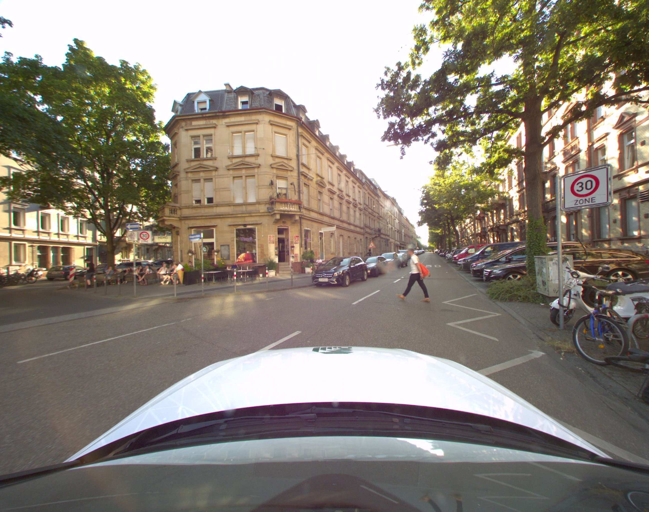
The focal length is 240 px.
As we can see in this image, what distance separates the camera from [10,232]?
22.2 metres

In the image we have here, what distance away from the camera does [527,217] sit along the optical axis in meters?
7.85

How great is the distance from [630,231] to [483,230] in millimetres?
36545

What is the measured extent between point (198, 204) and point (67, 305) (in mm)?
10950

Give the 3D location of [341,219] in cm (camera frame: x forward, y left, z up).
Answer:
(2944, -157, 416)

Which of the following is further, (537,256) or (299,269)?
(299,269)

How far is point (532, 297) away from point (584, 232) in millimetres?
16503

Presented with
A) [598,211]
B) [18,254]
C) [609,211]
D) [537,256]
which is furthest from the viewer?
[18,254]

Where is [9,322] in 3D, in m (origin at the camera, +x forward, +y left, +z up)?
(6.86, 9.03, -1.90)

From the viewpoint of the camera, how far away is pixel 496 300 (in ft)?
24.4

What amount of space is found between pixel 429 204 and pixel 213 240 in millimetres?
24064

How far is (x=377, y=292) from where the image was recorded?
958 centimetres

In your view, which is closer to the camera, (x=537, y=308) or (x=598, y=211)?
(x=537, y=308)

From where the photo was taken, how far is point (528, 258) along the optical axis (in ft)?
25.7

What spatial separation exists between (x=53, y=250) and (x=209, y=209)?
22600 millimetres

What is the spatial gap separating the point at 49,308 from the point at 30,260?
24290 millimetres

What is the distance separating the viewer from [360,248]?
1422 inches

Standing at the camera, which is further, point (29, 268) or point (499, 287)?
point (29, 268)

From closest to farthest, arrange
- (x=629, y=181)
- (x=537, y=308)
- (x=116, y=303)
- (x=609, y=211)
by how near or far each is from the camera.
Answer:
(x=537, y=308) → (x=116, y=303) → (x=629, y=181) → (x=609, y=211)

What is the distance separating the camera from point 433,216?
28348 mm

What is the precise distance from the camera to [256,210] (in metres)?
18.3

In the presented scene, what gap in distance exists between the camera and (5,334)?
5.99 meters

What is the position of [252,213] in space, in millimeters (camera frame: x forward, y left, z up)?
(18267, 5796, 3026)
